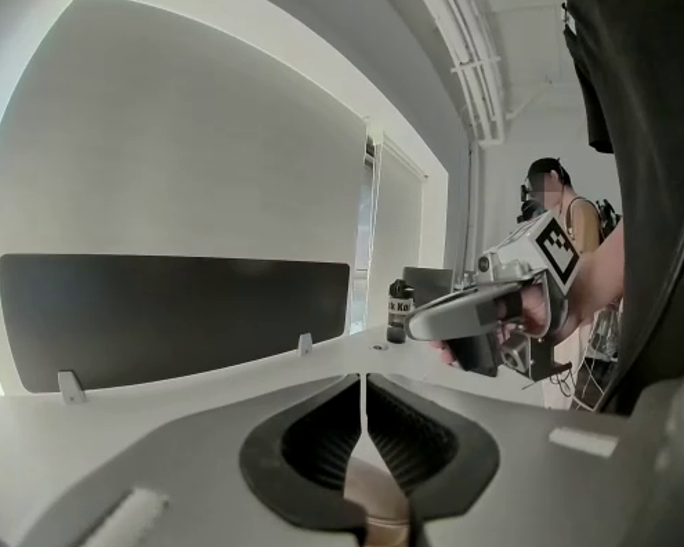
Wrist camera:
Along the viewing direction, how far away is the surface at (521,120)? Use a full sentence. Answer: The surface at (521,120) appears at a camera distance of 79.7 in.
Distance of the surface at (253,372) from the lens? Use a full sentence. Answer: The distance between the lens and the surface at (253,372) is 17.0 in.
Does the surface at (420,159) lie farther from the camera than the surface at (460,229)? (Y/N) Answer: N.
Depth to the surface at (524,239), please. Use a full sentence. Answer: The surface at (524,239) sits 5.8 in from the camera.
How far away from the viewer does the surface at (529,264) sit? Use a full sentence. Answer: The z-distance from the camera to the surface at (529,264) is 5.9 in.
Looking at this photo, what's the depth of the surface at (529,305)? Use a full sentence. Answer: The surface at (529,305) sits 5.8 in from the camera.
How far apart are the surface at (521,120) and the surface at (529,264) in real space, point to point? Use a full sentence. Answer: The surface at (521,120) and the surface at (529,264) are 151.8 in apart.
Kindly provide the distance between the surface at (529,305) and the surface at (253,372). Use a full sentence. Answer: The 3D distance between the surface at (529,305) and the surface at (253,372) comes to 20.1 in.
